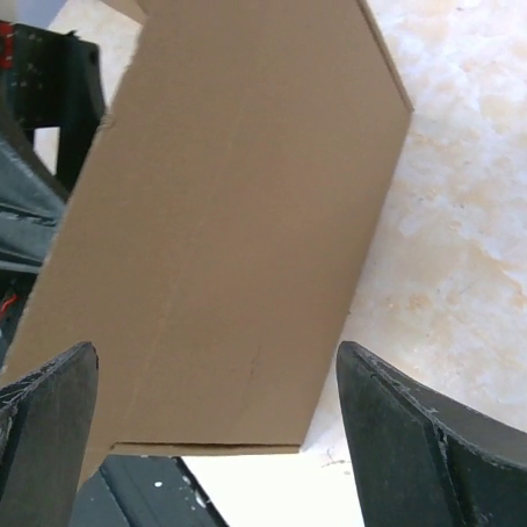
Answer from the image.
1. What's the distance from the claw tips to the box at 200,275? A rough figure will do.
Roughly 7 centimeters.
